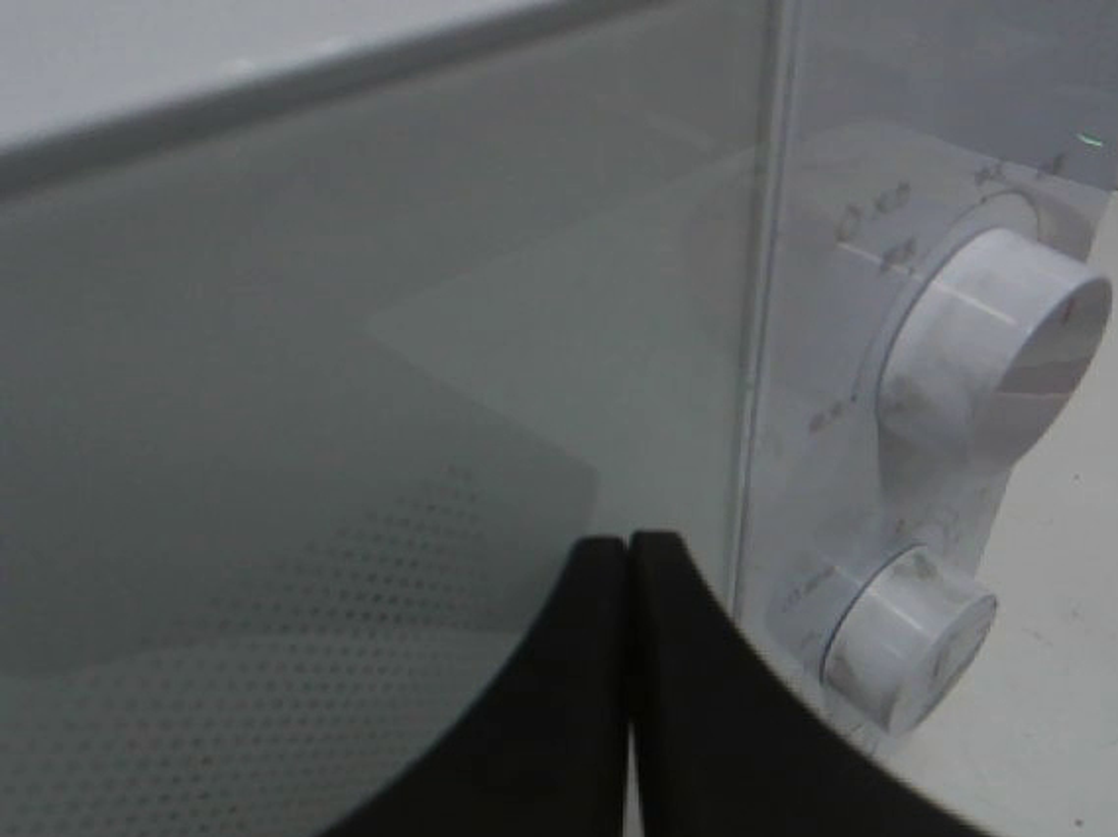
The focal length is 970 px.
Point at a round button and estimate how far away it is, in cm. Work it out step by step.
Position in the image: (910, 637)
Opposite edges: (855, 703), (960, 572)
Apparent size = √((960 − 855)² + (703 − 572)²) = 168 px
Real size ≈ 3.4 cm
Depth = focal length × real size ÷ apparent size = 970 × 3.4 ÷ 168 = 19.6 cm
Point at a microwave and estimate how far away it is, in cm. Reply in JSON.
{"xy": [395, 303], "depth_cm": 8.8}
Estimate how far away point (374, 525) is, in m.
0.099
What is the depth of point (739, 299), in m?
0.122
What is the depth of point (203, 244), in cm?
7.4
